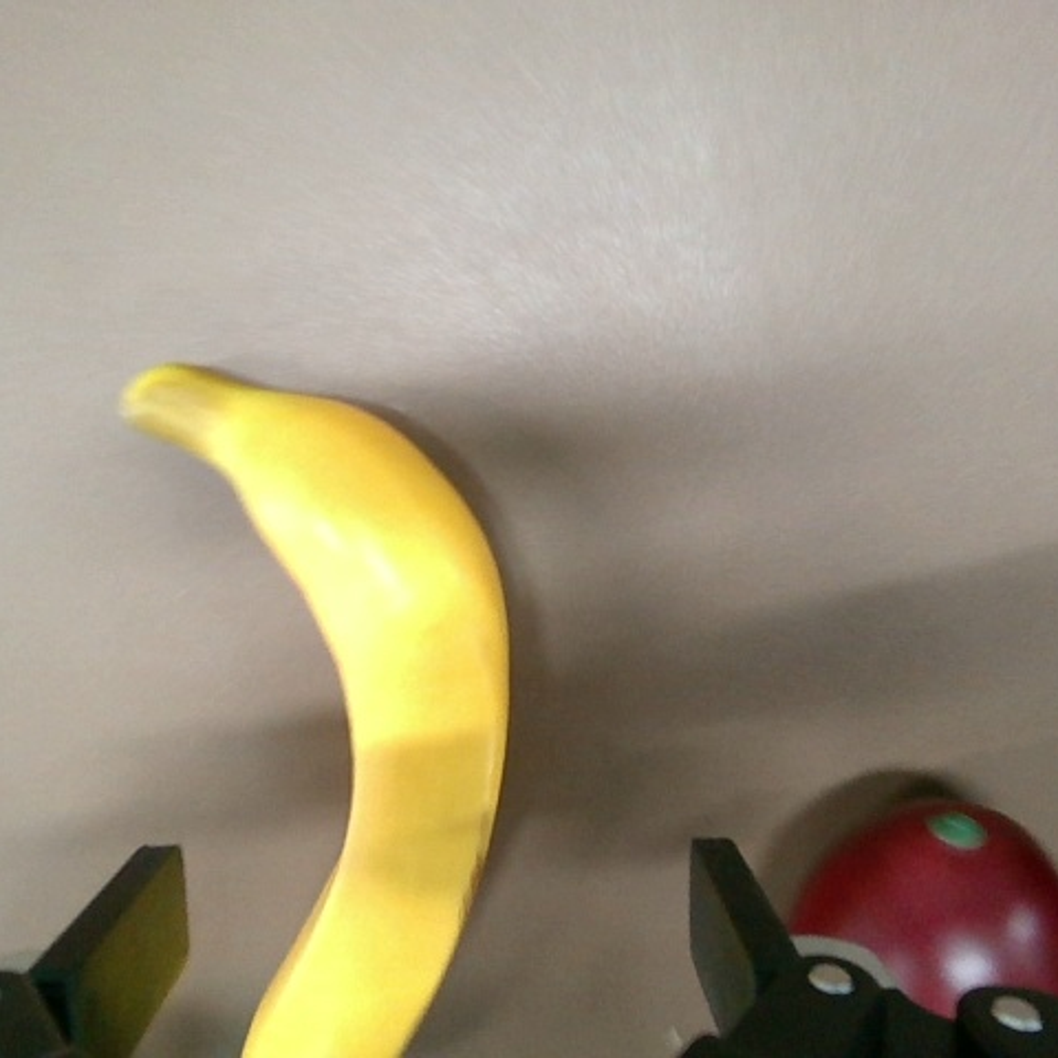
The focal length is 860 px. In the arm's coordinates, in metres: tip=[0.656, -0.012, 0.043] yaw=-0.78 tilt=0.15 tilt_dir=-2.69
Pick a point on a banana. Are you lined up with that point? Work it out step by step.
Banana: at (380, 541)
Where the gripper would land: (448, 830)
Gap right in the image ≈ -0.011 m
Gap up in the image ≈ 0.061 m
Image right, in the arm's axes = (cos(yaw), sin(yaw)) = (cos(-0.78), sin(-0.78)) = (0.711, -0.703)
Image up, in the arm's axes = (-sin(yaw), cos(yaw)) = (0.703, 0.711)
Move = gap right * image right + gap up * image up = -0.011 * (0.711, -0.703) + 0.061 * (0.703, 0.711) = (0.035, 0.051) m
Goal = tip + move = (0.656, -0.012) + (0.035, 0.051) = (0.691, 0.039) m
Length of the move = sqrt(0.035^2 + 0.051^2) = 0.062 m
Lined up (within 0.02 m)? 0.062 >= 0.02, so no
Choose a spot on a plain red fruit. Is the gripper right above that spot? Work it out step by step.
Plain red fruit: at (942, 887)
Where the gripper would land: (448, 830)
Gap right in the image ≈ 0.100 m
Gap up in the image ≈ -0.011 m
Image right, in the arm's axes = (cos(yaw), sin(yaw)) = (cos(-0.78), sin(-0.78)) = (0.711, -0.703)
Image up, in the arm's axes = (-sin(yaw), cos(yaw)) = (0.703, 0.711)
Move = gap right * image right + gap up * image up = 0.100 * (0.711, -0.703) + (-0.011) * (0.703, 0.711) = (0.063, -0.078) m
Goal = tip + move = (0.656, -0.012) + (0.063, -0.078) = (0.719, -0.090) m
Length of the move = sqrt(0.063^2 + (-0.078)^2) = 0.100 m
Lined up (within 0.02 m)? 0.100 >= 0.02, so no
